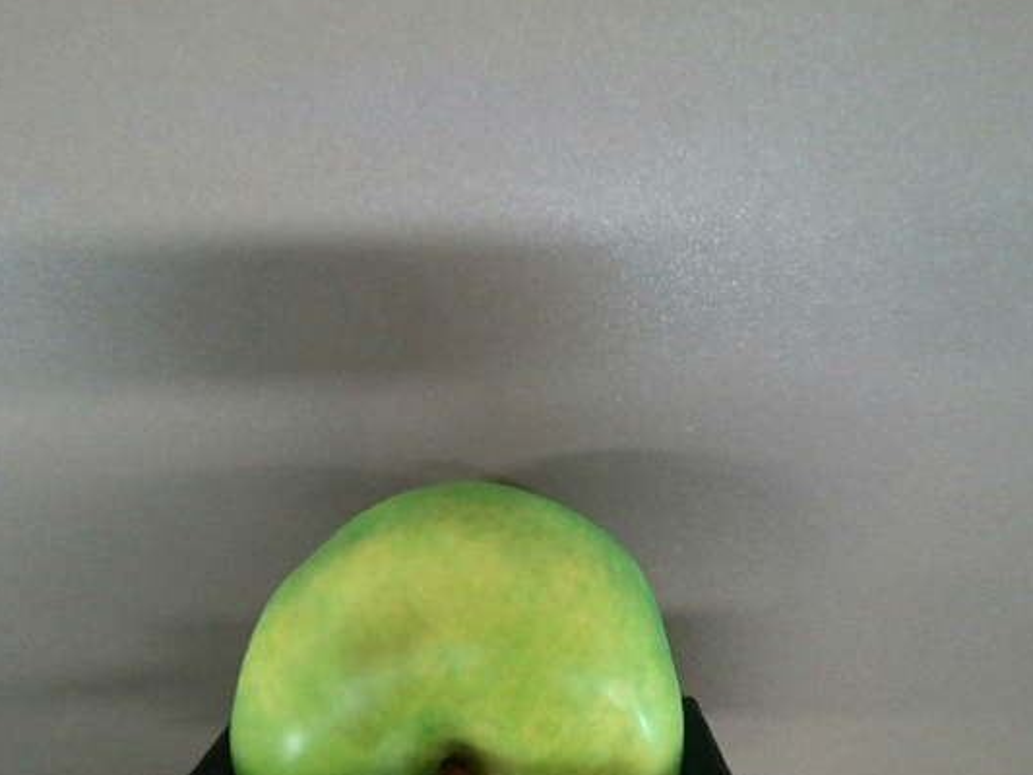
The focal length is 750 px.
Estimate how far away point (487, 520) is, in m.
0.129
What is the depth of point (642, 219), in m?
0.160
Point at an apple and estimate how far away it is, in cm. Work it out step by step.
Pixel: (458, 713)
Edges: (235, 697), (679, 697)
Size in the image = 679 − 235 = 444 px
Actual size ≈ 7.3 cm
Depth = focal length × actual size ÷ size in the image = 750 × 7.3 ÷ 444 = 12.3 cm
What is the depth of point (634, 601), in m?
0.129
